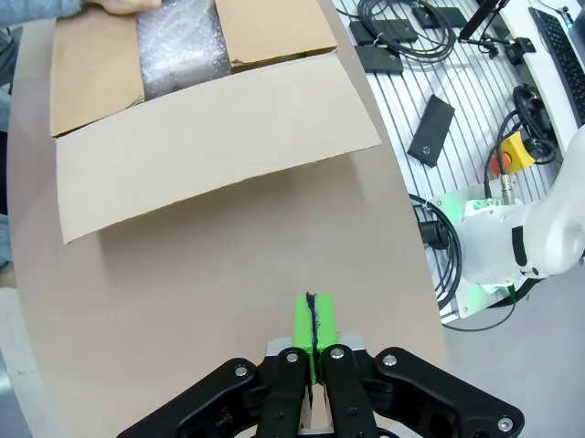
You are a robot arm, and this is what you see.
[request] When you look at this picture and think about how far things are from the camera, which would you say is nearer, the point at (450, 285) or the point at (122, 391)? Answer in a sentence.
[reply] In the depth comparison of the point at (450, 285) and the point at (122, 391), the closer one is the point at (122, 391).
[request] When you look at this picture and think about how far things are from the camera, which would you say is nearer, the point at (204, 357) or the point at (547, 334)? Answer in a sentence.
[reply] In the depth comparison of the point at (204, 357) and the point at (547, 334), the closer one is the point at (204, 357).
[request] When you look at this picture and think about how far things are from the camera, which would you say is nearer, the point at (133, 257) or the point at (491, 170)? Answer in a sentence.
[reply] In the depth comparison of the point at (133, 257) and the point at (491, 170), the closer one is the point at (133, 257).
